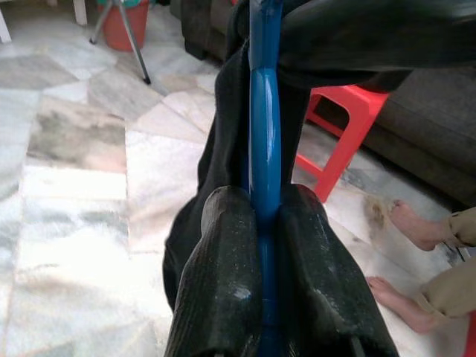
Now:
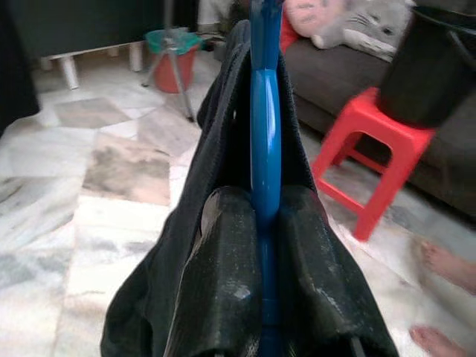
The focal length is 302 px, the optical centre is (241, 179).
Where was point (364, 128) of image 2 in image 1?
[323, 90]
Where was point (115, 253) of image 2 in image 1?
[70, 225]
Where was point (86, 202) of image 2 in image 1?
[32, 172]
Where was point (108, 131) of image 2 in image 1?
[53, 93]
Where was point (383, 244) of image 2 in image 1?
[339, 204]
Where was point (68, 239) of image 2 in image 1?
[14, 212]
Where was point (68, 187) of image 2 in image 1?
[9, 155]
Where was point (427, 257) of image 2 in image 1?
[378, 215]
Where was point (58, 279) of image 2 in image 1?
[5, 255]
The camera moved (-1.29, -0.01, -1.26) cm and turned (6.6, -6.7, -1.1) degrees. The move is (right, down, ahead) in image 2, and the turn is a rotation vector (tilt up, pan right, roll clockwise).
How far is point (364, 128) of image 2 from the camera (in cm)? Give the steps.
Match in image 1: (323, 90)
Lens distortion: small
Without the rotation = (323, 90) rotated by (-6.6, 6.7, 1.1) degrees = (361, 126)
Disparity in x = 361 - 364 = -3 px, too small to triangulate
Depth: about 100.8 cm
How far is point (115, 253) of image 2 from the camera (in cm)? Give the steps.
Match in image 1: (70, 225)
Lens distortion: small
Without the rotation = (70, 225) rotated by (-6.6, 6.7, 1.1) degrees = (110, 255)
Disparity in x = 110 - 115 = -5 px, too small to triangulate
Depth: about 88.8 cm
